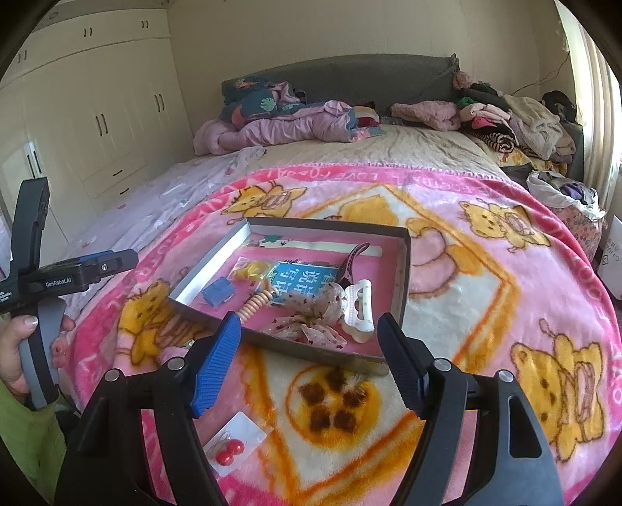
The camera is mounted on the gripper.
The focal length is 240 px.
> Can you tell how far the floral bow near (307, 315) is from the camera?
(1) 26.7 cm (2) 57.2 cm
1
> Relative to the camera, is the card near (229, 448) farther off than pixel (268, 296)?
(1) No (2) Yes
1
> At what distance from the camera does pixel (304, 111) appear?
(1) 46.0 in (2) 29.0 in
1
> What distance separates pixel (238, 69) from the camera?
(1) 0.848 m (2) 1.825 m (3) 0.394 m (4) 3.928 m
2
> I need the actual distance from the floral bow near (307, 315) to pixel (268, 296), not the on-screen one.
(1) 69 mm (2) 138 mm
1
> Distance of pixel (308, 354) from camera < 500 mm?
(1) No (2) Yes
2
